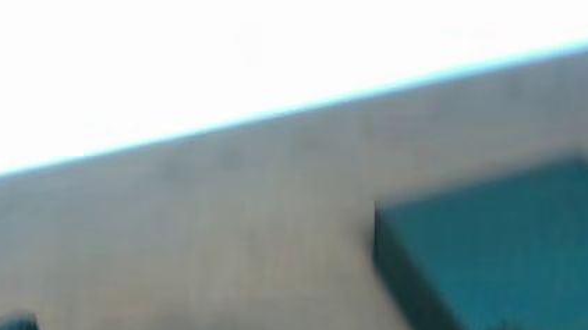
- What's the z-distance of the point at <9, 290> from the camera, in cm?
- 45.6 cm
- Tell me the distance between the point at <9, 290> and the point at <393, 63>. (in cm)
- 59.5 cm
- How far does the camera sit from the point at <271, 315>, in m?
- 0.406 m
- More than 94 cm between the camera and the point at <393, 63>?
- No
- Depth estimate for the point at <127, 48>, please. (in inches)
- 23.6 in
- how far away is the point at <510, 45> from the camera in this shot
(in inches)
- 29.5 in
